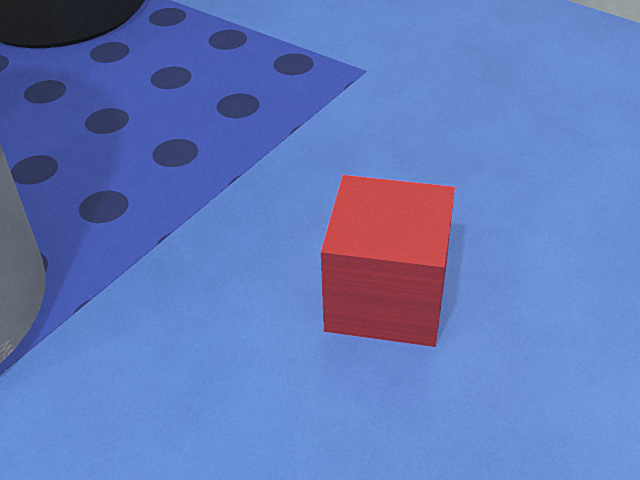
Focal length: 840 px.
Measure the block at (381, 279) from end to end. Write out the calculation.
Actual size ≈ 4.4 cm
Opposite edges: (375, 338), (392, 180)
Size in the image = √((392 − 375)² + (338 − 180)²) = 159 px
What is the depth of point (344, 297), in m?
0.223
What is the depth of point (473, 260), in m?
0.253
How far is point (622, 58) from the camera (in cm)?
33.1
